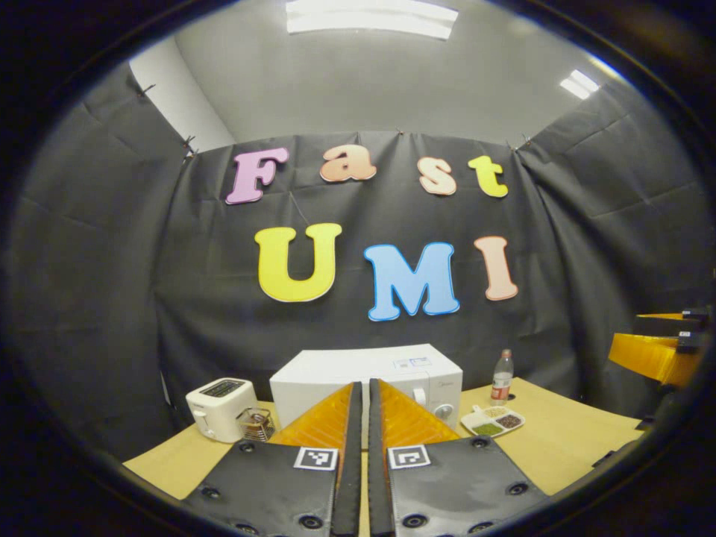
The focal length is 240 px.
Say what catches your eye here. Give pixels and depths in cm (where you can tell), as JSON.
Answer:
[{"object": "bottle", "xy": [501, 376], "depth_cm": 59.6}, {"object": "microwave oven", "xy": [366, 376]}]

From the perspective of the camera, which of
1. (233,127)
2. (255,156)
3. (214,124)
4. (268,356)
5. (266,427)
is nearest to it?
(266,427)

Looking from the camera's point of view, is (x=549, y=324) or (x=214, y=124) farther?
(x=214, y=124)

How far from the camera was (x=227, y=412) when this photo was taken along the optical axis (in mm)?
465

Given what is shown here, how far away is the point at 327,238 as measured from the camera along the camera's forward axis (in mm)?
940

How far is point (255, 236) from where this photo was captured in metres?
0.925

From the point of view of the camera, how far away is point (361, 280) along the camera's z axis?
913 mm

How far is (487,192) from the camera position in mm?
1062

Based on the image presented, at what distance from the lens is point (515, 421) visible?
0.441 meters

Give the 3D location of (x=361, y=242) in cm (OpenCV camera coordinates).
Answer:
(1.3, -12.2, 95.7)

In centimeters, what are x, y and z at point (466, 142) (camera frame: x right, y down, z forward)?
(66.2, -88.7, 116.2)

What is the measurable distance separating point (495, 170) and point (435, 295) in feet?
3.079

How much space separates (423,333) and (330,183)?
0.843 meters

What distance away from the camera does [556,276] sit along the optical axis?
918 mm

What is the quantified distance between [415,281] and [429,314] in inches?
6.34

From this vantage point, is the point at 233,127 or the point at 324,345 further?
the point at 233,127

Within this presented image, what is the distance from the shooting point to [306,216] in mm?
973

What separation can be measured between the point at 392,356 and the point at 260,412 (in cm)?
46.0
